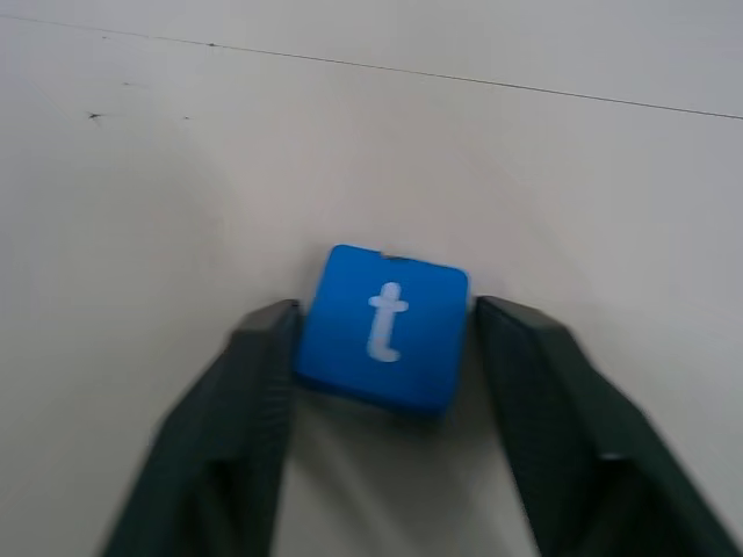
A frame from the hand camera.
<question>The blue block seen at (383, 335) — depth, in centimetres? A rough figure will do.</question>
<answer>It's 9 centimetres away.</answer>
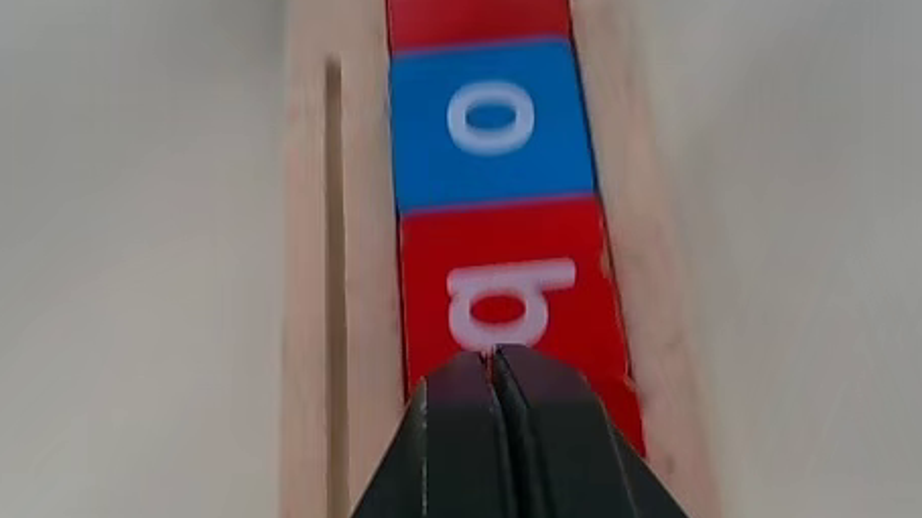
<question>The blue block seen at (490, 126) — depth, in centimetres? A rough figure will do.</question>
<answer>It's 13 centimetres away.</answer>
